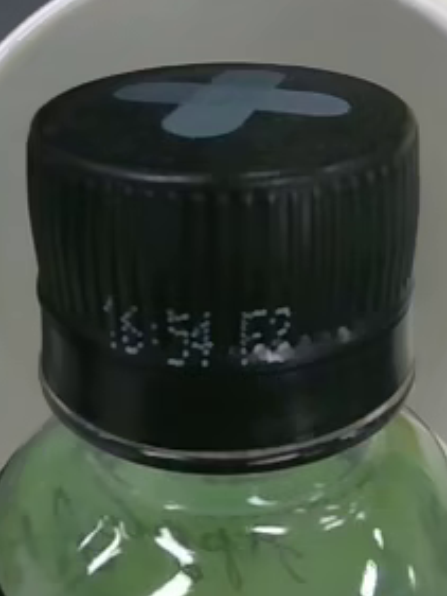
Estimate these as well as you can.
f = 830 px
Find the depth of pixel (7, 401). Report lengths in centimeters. approximately 29.9 centimeters
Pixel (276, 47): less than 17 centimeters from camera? no
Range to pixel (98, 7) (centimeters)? approximately 27.4 centimeters
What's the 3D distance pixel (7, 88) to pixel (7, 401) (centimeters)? approximately 10.9 centimeters
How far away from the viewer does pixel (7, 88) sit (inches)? approximately 10.8 inches
